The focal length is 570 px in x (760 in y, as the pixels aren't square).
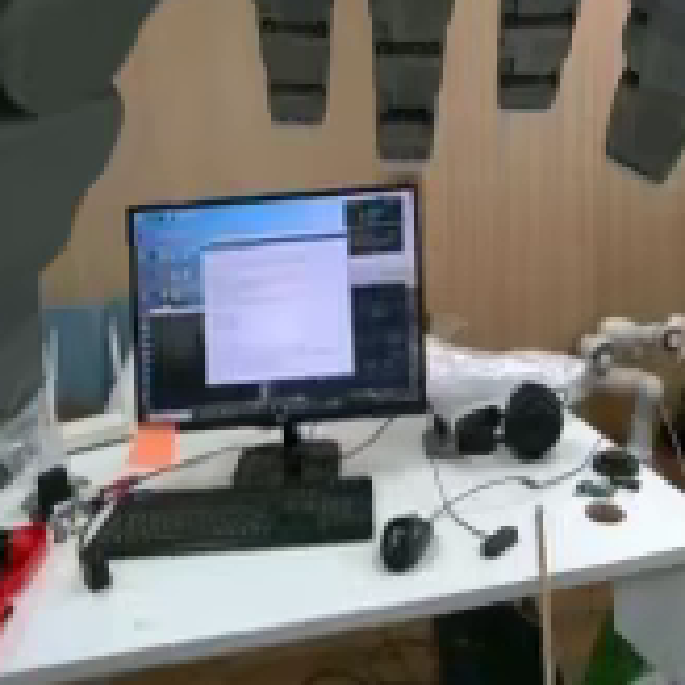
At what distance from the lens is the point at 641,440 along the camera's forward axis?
2.768 m

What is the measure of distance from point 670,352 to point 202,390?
8.141 ft

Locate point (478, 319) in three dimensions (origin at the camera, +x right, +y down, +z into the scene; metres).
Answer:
(0.665, -0.086, 2.767)

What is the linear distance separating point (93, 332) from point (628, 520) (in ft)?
7.191

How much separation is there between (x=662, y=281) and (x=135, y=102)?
266.0 centimetres

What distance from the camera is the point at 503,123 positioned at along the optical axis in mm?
2670

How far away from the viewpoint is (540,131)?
2.695 metres

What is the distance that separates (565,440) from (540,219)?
1.802 m

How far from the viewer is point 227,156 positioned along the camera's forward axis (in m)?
2.619

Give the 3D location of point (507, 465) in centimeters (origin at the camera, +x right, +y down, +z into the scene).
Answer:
(30.7, 17.2, 105.4)

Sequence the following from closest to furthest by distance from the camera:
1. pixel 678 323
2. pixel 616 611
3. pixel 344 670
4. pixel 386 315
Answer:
pixel 616 611, pixel 386 315, pixel 344 670, pixel 678 323

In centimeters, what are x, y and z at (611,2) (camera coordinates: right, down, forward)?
(131.1, -125.0, 264.7)

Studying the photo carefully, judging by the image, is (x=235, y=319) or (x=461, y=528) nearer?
(x=461, y=528)

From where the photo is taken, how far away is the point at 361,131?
2.656 metres

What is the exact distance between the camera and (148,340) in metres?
1.078

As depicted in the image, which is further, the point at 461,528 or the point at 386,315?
the point at 386,315

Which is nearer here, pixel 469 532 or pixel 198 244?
pixel 469 532

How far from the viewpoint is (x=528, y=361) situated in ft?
4.000

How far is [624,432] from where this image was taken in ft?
9.643

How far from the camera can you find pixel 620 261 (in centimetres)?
282.1

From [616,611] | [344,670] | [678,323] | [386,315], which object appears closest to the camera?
[616,611]

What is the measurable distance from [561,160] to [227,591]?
8.095ft

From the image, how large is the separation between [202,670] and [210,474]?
930 mm
